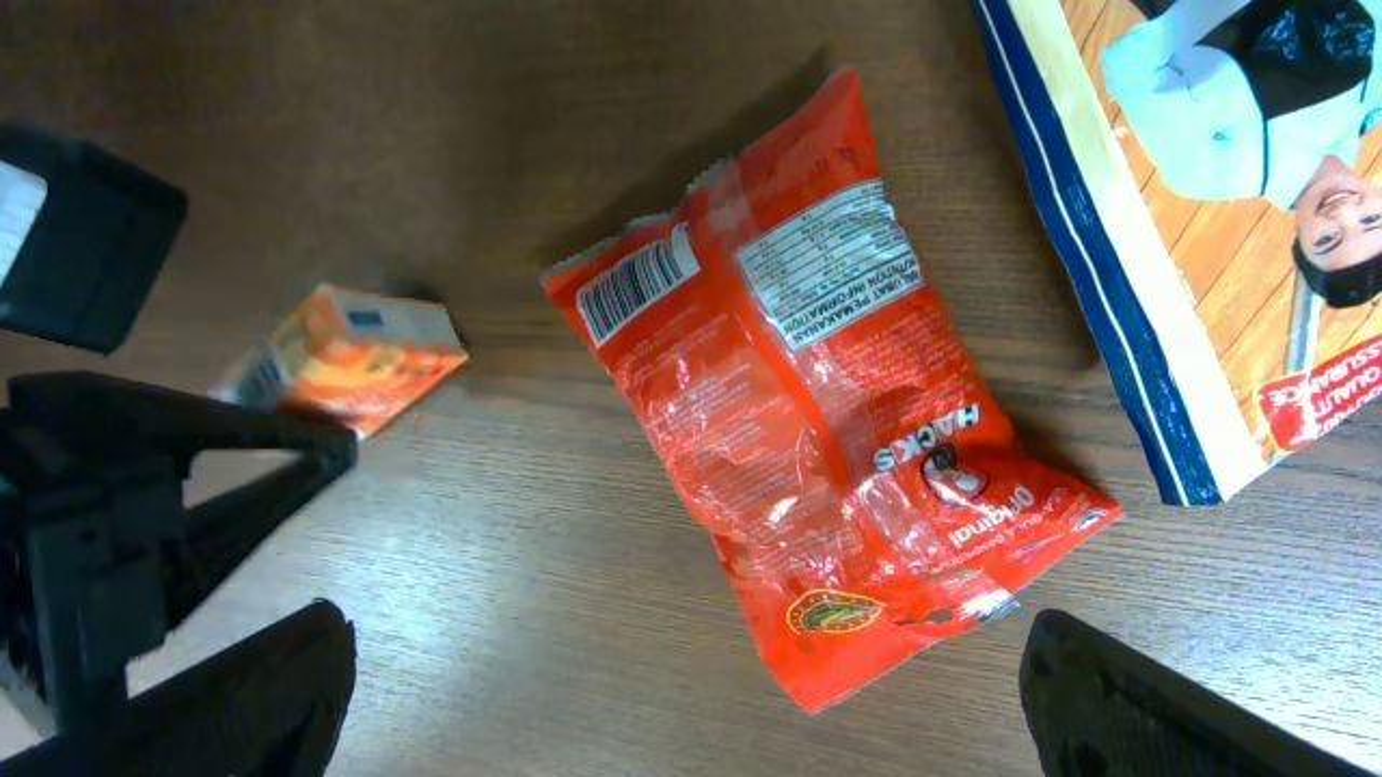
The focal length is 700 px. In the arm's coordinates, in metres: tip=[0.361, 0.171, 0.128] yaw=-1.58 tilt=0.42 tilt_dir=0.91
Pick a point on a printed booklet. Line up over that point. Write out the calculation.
Printed booklet: at (1210, 238)
Spot straight below the gripper: (812, 455)
Error right in the image: about 0.082 m
Error up in the image: about 0.056 m
Image right, in the arm's axes = (cos(yaw), sin(yaw)) = (cos(-1.58), sin(-1.58)) = (-0.009, -1.000)
Image up, in the arm's axes = (-sin(yaw), cos(yaw)) = (1.000, -0.009)
Move = error right * image right + error up * image up = 0.082 * (-0.009, -1.000) + 0.056 * (1.000, -0.009) = (0.055, -0.083) m
Goal = tip + move = (0.361, 0.171) + (0.055, -0.083) = (0.416, 0.088) m
Distance to move = sqrt(0.055^2 + (-0.083)^2) = 0.100 m
Lined up already (within 0.02 m)? 0.100 >= 0.02, so no
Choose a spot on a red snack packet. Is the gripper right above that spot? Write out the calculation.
Red snack packet: at (832, 389)
Spot straight below the gripper: (812, 455)
Error right in the image: about 0.004 m
Error up in the image: about 0.018 m
Image right, in the arm's axes = (cos(yaw), sin(yaw)) = (cos(-1.58), sin(-1.58)) = (-0.009, -1.000)
Image up, in the arm's axes = (-sin(yaw), cos(yaw)) = (1.000, -0.009)
Move = error right * image right + error up * image up = 0.004 * (-0.009, -1.000) + 0.018 * (1.000, -0.009) = (0.018, -0.004) m
Goal = tip + move = (0.361, 0.171) + (0.018, -0.004) = (0.379, 0.167) m
Distance to move = sqrt(0.018^2 + (-0.004)^2) = 0.018 m
Lined up (within 0.02 m)? 0.018 < 0.02, so yes
